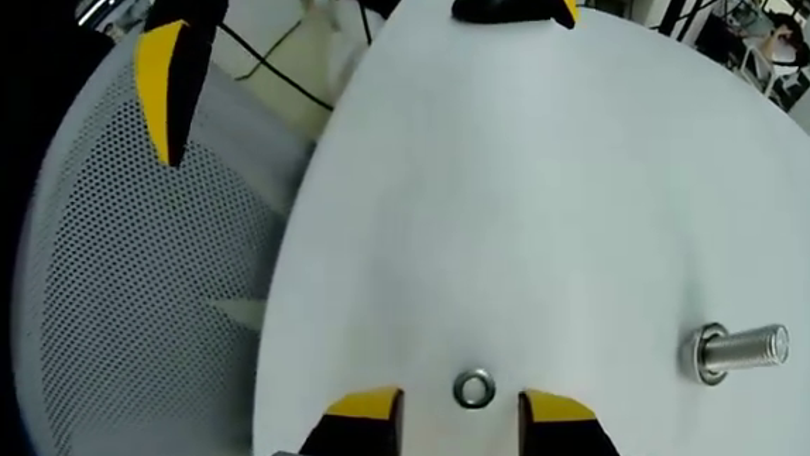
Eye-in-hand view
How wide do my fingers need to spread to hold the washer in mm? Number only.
19

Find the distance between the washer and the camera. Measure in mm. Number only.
126

